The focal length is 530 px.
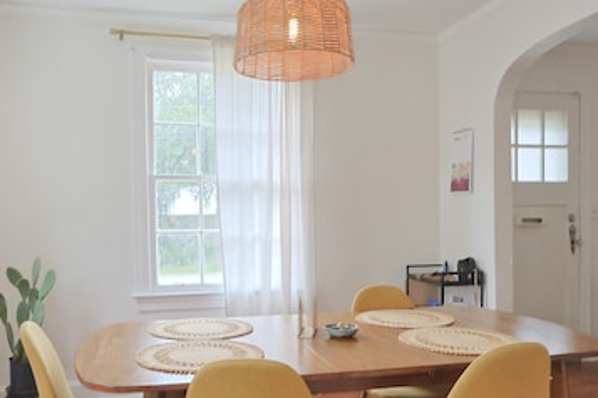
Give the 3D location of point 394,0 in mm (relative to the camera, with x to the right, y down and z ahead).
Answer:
(609, -1272, 3558)

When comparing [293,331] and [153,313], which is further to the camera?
[153,313]

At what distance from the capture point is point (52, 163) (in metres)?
3.48

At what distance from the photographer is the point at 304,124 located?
3802 mm

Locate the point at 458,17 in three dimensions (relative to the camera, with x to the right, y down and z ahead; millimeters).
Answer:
(1107, -1263, 3877)

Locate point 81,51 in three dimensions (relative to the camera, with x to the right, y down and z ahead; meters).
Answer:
(-1.46, -0.98, 3.56)

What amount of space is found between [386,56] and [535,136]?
4.67 ft

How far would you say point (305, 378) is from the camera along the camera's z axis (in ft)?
5.04

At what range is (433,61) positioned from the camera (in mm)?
4250

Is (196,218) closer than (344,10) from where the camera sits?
No

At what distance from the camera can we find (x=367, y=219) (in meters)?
4.05

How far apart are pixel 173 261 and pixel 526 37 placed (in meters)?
2.67

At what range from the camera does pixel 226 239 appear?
11.9 feet

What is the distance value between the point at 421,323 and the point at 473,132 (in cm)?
197

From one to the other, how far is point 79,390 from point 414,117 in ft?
10.3

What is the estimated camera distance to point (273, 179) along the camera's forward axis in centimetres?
373

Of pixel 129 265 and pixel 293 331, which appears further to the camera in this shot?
pixel 129 265

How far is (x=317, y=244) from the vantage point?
12.9 feet

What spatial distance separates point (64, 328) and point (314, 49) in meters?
2.64

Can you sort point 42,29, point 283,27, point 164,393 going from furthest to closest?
point 42,29 → point 283,27 → point 164,393

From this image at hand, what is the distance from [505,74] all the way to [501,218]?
0.92 m

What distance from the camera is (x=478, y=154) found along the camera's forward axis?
12.3ft

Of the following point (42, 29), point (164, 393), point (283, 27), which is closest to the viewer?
point (164, 393)
